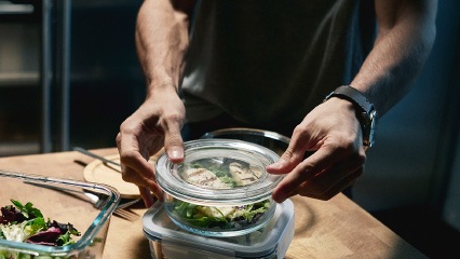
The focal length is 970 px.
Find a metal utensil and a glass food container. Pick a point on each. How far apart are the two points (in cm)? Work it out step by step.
Metal utensil: at (95, 200), depth ≈ 109.8 cm
Glass food container: at (218, 253), depth ≈ 97.1 cm
Offset across the image ≈ 14.5 cm
Depth offset = 109.8 − 97.1 = 12.7 cm
Distance = √(offset across the image² + depth offset²) = √(14.5² + 12.7²) = 19.3 cm
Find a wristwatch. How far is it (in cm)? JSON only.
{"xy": [361, 111], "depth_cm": 109.6}
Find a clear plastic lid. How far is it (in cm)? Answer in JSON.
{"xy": [222, 245], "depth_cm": 96.6}
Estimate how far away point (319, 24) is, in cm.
140.4
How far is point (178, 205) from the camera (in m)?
1.00
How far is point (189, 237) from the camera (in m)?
0.98
